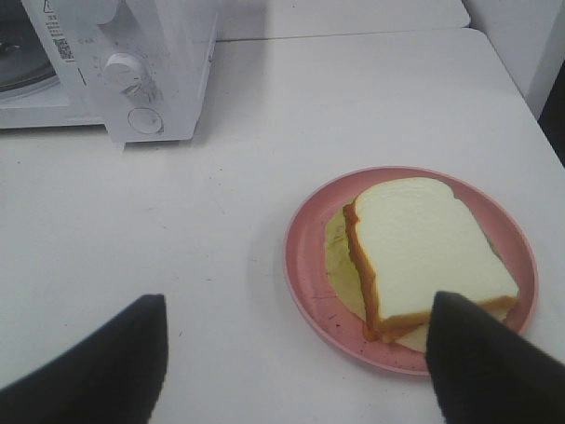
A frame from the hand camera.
| measured fingertip distance to the round pink plate located at [307, 270] | 297 millimetres |
